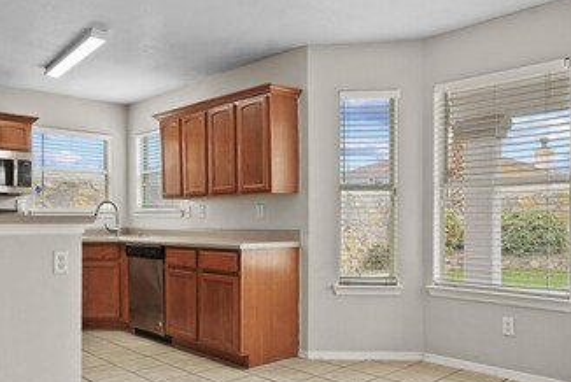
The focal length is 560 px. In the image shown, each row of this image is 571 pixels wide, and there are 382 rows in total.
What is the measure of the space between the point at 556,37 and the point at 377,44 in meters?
1.30

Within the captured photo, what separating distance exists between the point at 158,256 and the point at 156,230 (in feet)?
4.25

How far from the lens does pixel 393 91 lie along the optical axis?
4.60 m

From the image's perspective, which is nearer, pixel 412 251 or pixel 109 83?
pixel 412 251

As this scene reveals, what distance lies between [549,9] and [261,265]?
105 inches

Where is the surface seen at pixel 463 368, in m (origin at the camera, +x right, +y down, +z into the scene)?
(1.32, 1.33, 4.22)

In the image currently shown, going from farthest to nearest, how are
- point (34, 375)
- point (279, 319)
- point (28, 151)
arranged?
point (28, 151)
point (279, 319)
point (34, 375)

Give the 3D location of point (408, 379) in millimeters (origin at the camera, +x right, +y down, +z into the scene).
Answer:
(860, 1329, 3954)

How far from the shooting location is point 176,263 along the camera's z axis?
487cm

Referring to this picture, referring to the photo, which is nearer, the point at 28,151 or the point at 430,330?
the point at 430,330

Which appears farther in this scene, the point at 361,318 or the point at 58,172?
the point at 58,172

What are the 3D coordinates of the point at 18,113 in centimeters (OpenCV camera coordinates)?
(-284, -82, 584)

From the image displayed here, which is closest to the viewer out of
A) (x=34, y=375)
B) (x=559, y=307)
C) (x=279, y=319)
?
(x=34, y=375)

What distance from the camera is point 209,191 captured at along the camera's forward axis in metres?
5.13

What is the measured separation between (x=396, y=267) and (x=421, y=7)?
1.94 m

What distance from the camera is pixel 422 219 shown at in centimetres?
450

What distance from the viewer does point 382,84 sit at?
4618mm

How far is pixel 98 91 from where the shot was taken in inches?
242

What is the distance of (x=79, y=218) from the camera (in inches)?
120

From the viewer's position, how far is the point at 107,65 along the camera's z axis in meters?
5.17

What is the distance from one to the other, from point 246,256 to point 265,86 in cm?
138

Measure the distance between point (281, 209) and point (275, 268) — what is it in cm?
59

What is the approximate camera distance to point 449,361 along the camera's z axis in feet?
14.2
